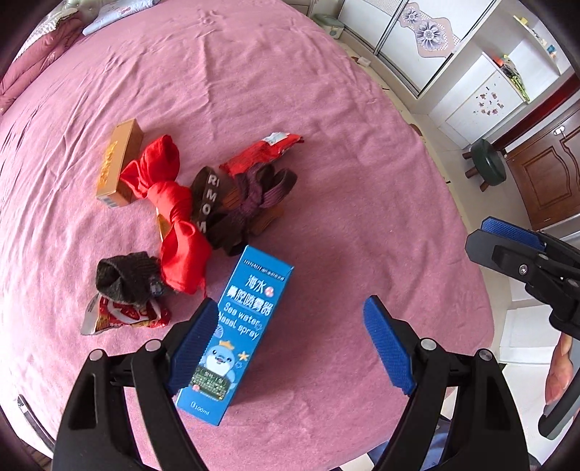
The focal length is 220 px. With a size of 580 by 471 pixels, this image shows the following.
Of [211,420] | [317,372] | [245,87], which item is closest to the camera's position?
[211,420]

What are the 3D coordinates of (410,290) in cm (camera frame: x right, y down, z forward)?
(15.6, 6.3, 25.7)

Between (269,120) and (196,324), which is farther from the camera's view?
(269,120)

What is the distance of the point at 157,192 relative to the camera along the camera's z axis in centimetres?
17.9

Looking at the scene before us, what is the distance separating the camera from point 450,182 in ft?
3.535

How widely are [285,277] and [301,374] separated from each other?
0.116 meters

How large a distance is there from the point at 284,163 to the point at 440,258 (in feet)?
0.863

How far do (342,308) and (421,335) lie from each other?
4.79 inches

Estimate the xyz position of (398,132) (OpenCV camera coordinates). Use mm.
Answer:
(198, -204, 342)

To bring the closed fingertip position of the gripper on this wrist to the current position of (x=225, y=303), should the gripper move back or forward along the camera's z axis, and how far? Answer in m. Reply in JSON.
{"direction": "forward", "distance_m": 0.048}

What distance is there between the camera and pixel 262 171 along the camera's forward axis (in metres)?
0.195

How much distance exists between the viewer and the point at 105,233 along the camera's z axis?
8.30 inches

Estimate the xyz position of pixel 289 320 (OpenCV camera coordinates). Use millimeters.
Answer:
(-1, 82, 224)

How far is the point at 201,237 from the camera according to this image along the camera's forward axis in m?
0.183

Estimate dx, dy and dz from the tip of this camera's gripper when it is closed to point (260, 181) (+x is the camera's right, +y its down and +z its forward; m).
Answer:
(-0.027, -0.089, 0.064)

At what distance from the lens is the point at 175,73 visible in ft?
0.950

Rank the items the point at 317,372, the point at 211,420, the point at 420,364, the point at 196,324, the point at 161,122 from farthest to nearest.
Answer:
1. the point at 161,122
2. the point at 317,372
3. the point at 211,420
4. the point at 196,324
5. the point at 420,364

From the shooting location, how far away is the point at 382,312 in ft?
0.317

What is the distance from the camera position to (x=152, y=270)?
0.581ft

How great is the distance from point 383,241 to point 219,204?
20.2 centimetres

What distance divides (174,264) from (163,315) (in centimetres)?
6.7

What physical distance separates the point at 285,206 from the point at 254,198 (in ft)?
0.204

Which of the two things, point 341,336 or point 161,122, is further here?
point 161,122

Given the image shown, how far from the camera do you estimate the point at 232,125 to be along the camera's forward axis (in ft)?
0.902

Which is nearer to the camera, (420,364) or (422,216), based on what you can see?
(420,364)

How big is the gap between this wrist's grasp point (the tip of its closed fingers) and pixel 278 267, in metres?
0.062

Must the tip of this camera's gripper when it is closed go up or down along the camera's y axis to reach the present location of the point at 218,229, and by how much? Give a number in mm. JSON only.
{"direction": "up", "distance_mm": 46}
